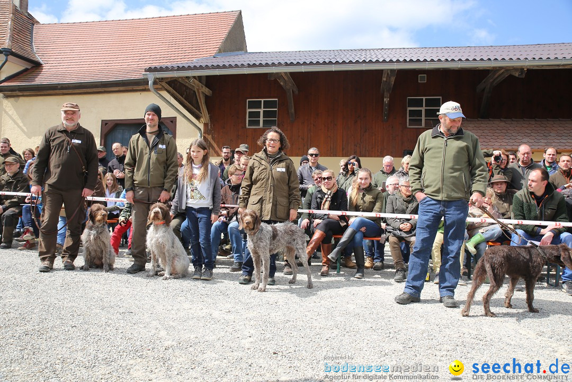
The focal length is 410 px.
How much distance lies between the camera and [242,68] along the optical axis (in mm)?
11484

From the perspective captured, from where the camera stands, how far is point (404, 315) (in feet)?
14.2

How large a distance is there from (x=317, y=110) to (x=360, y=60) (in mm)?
2650

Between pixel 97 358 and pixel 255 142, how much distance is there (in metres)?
10.9

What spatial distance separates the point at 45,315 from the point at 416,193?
4.14 m

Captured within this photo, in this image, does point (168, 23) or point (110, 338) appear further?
point (168, 23)

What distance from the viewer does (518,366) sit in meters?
3.05

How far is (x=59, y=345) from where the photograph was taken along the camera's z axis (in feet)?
10.8

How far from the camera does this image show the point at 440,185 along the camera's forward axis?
4652 mm

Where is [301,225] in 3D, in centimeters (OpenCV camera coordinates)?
(26, 58, 707)

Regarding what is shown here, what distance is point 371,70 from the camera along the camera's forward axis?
508 inches

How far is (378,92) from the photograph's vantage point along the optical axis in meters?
12.9

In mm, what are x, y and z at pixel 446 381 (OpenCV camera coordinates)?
(1093, 1299, 2814)

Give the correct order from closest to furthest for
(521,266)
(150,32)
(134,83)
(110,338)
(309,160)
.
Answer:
(110,338) < (521,266) < (309,160) < (134,83) < (150,32)

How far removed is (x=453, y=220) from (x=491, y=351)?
1.65m

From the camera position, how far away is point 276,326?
12.7 feet

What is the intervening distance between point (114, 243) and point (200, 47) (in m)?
11.1

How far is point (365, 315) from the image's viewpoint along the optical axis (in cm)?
428

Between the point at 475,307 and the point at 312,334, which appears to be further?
the point at 475,307

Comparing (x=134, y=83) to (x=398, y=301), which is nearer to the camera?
(x=398, y=301)

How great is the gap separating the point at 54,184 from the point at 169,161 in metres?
1.74

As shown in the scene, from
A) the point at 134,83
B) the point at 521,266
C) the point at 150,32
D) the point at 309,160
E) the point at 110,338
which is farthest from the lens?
the point at 150,32

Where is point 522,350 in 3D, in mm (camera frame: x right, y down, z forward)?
(1930, 1303, 3367)
